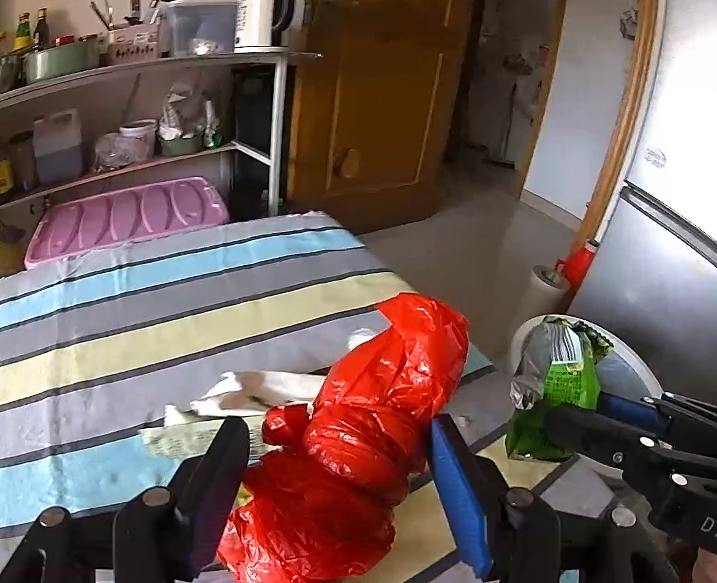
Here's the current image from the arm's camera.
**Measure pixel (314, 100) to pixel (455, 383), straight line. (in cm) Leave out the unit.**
119.2

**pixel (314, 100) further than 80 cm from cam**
Yes.

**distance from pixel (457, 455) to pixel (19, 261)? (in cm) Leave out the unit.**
127.8

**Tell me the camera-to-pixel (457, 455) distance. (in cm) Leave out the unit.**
9.0

